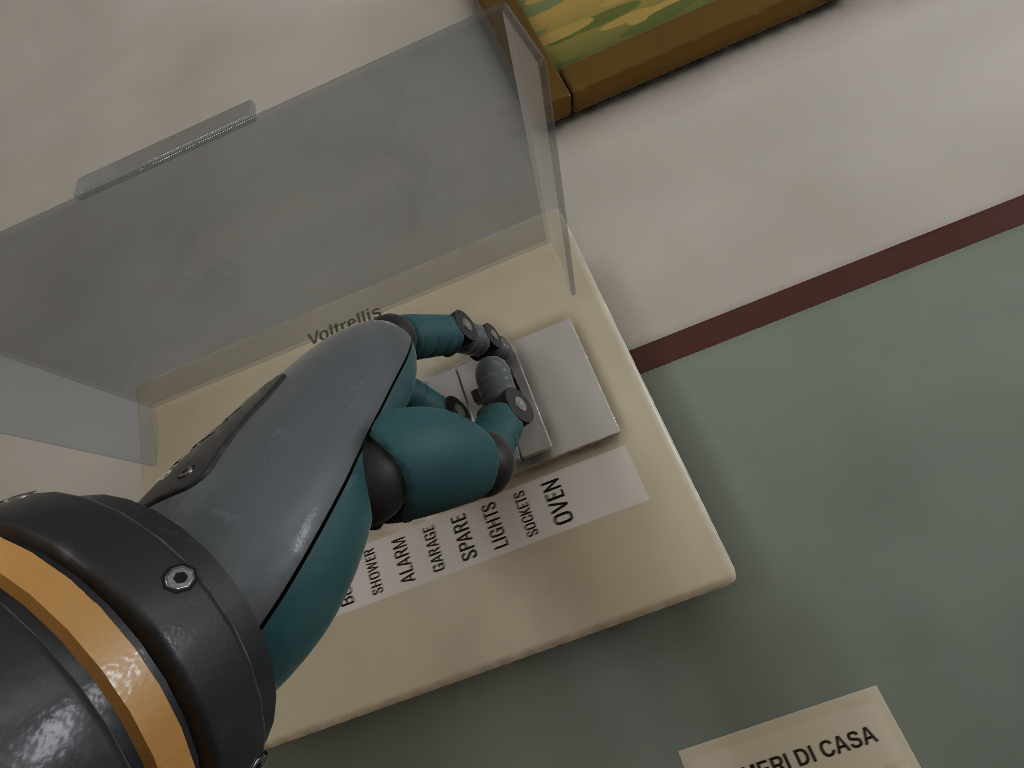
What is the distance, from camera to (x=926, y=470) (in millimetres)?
262

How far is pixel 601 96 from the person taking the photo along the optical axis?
1.226ft

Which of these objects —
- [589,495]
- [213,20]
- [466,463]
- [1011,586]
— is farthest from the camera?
[213,20]

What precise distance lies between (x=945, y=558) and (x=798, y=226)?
240 millimetres

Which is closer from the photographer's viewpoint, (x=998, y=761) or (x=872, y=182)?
(x=998, y=761)

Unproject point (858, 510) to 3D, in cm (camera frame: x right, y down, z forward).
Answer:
(21.9, 8.0, 26.2)

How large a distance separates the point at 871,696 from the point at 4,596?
1.177 ft

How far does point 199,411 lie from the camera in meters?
0.274

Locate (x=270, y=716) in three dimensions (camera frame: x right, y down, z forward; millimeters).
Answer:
(-38, 52, 65)

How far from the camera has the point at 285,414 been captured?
0.087 m

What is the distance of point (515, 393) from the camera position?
168 millimetres

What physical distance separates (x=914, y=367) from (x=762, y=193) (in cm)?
16.7

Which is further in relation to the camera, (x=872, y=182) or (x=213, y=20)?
(x=213, y=20)

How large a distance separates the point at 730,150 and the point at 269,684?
0.433m

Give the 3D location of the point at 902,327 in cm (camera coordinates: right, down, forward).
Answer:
(27.0, -3.9, 28.6)

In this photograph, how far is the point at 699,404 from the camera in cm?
29.5

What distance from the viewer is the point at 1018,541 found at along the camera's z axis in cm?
24.4

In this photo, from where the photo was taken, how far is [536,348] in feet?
0.786

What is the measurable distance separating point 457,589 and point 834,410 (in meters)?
0.270

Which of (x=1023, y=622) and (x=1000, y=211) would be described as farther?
(x=1000, y=211)

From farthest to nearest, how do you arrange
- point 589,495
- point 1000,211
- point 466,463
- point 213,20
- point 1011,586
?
point 213,20 > point 1000,211 > point 1011,586 > point 589,495 > point 466,463

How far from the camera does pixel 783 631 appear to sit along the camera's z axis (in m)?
0.252

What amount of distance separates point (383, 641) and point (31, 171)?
0.698 meters
